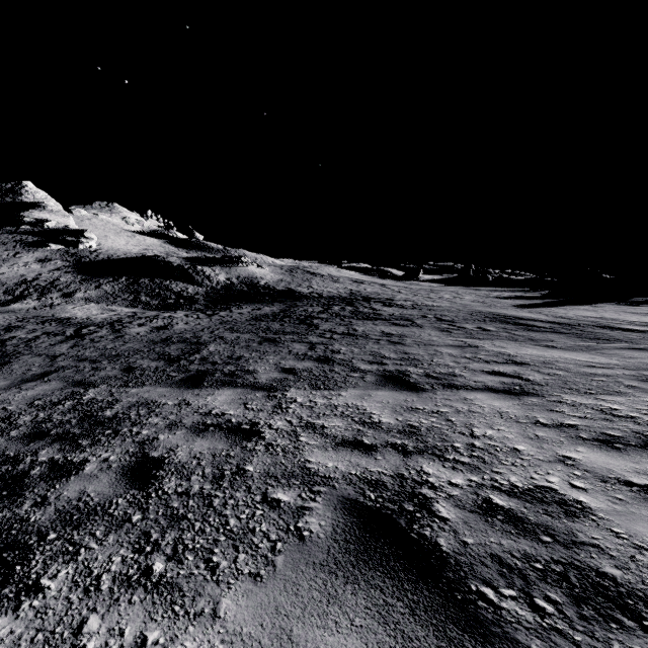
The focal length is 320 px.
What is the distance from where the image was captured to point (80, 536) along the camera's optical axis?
86.3 inches

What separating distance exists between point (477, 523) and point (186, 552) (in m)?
1.78

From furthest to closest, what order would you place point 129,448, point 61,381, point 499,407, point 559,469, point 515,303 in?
point 515,303
point 61,381
point 499,407
point 129,448
point 559,469

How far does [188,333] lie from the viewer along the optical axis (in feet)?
42.8

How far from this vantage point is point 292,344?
988 centimetres

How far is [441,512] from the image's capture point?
83.4 inches

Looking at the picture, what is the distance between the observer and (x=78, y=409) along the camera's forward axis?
5.33m

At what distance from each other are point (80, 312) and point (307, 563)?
997 inches

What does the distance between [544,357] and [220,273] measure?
37838 millimetres

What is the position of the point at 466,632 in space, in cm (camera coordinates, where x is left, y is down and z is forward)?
(-59, 128, 134)

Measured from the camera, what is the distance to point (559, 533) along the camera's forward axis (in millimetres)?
1884

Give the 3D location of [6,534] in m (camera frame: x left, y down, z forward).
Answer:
(2.23, 1.48, 2.28)

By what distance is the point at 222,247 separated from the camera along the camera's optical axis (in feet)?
249

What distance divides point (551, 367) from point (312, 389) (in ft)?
15.6

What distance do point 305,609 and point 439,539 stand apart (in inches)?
33.6

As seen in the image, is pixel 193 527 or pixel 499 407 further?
pixel 499 407

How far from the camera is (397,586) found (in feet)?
5.23

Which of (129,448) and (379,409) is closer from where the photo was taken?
(129,448)

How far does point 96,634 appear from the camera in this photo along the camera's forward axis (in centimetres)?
145

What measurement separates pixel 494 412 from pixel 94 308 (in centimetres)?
2732

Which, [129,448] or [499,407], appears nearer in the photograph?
[129,448]

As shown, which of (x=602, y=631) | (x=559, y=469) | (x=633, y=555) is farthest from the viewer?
(x=559, y=469)

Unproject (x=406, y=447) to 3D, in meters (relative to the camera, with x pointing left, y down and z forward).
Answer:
(-0.81, 1.20, 3.17)
